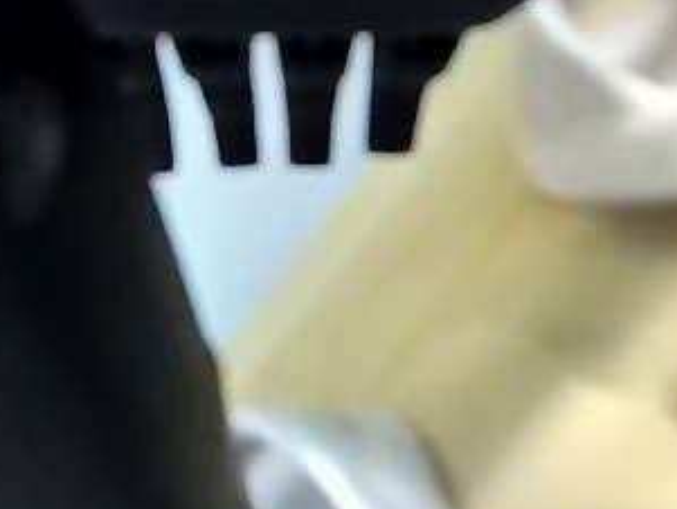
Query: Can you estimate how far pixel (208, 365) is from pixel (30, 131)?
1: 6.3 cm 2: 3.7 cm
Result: 2
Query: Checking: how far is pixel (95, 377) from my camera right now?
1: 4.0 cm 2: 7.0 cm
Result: 2
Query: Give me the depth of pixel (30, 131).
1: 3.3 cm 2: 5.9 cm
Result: 2
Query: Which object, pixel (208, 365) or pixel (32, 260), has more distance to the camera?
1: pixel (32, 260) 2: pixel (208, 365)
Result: 2
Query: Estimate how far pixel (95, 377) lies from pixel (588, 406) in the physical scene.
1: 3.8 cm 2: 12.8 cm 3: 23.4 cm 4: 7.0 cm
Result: 2
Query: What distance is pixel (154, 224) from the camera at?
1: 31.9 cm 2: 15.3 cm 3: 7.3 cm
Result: 3
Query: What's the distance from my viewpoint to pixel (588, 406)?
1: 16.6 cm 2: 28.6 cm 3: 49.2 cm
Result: 1
